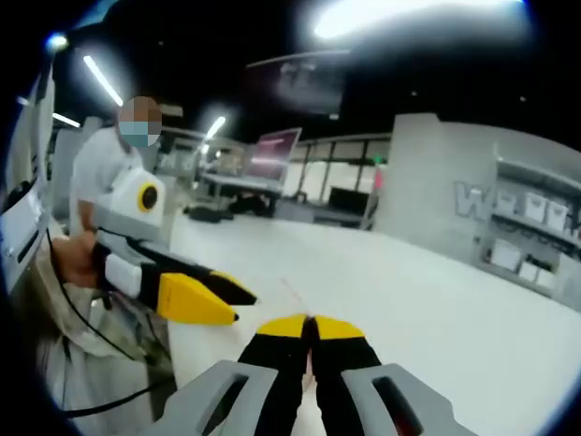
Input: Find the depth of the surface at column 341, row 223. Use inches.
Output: 109.0 inches
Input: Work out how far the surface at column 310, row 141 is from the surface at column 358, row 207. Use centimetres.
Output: 258.1 centimetres
